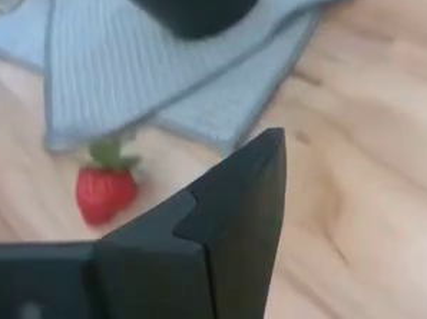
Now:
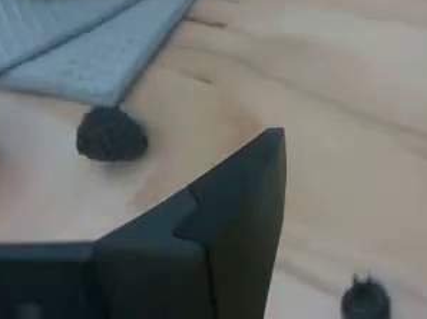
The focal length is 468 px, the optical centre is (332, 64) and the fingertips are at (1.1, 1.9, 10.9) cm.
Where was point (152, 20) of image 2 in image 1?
[264, 73]
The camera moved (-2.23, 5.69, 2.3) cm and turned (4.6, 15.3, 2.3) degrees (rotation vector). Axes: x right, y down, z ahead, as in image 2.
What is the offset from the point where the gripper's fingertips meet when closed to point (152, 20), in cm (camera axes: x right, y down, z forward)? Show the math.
In image 1: (264, 73)
Lens distortion: small
With the camera's turn undone = (264, 73) rotated by (-4.6, -15.3, -2.3) degrees = (128, 119)
Disparity in y = 119 - 20 = 99 px
Pixels from centre = 119 - 64 = 55 px
Depth = (focal length * move down - pixels from centre * move ahead) / disparity = (468 * 5.69 - 55 * 2.3) / 99 = (2662.92 - 126.5) / 99 = 2536.42 / 99 = 25.6 cm
Right of the camera = (x - centre x) * depth / focal length = (152 - 332) * 25.6 / 468 = -9.8 cm
Down from the camera = (y - centre y) * depth / focal length = (20 - 64) * 25.6 / 468 = -2.4 cm
Offset = (right, down, depth) - fingertips = (-9.8, -2.4, 25.6) - (1.1, 1.9, 10.9) = (-10.9, -4.3, 14.7) cm
Would closing now pinch that exact spot? no
